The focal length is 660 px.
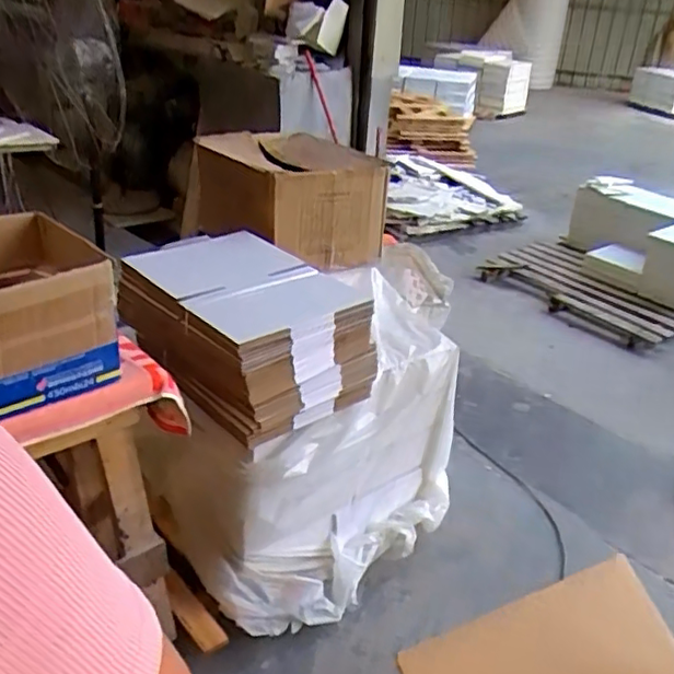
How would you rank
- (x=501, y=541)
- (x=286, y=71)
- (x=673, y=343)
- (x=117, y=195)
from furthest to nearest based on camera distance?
1. (x=117, y=195)
2. (x=673, y=343)
3. (x=286, y=71)
4. (x=501, y=541)

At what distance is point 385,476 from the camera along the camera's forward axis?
157.3 cm

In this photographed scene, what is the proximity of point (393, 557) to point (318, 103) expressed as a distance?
1388 mm

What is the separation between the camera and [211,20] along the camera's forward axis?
199.1 cm

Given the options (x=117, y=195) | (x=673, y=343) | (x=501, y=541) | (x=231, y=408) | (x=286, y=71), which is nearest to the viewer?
(x=231, y=408)

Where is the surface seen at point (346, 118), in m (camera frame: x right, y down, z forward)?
(0.031, -0.720, 2.182)

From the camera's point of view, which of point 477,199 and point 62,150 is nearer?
point 62,150

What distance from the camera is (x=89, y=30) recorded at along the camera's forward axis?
1.63 metres

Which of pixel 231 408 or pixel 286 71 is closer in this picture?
pixel 231 408

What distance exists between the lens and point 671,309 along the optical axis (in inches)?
92.11

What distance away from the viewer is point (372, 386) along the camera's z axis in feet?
4.38

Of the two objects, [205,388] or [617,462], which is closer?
[205,388]

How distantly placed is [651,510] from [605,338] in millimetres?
723

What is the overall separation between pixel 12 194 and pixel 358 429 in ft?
4.78

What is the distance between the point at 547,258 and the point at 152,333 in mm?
1808

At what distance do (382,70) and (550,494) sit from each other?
4.437ft

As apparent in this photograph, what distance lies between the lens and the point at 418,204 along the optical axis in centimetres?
262.1

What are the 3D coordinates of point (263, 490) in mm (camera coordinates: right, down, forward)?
(-146, 305, 1310)

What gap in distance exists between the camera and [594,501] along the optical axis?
1.90 metres

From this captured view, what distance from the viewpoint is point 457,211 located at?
2.67 meters

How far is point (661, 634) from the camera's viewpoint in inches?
18.92

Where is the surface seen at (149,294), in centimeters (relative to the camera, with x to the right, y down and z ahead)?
(-34.4, -7.7, 121.1)

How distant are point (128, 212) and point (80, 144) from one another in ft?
2.06
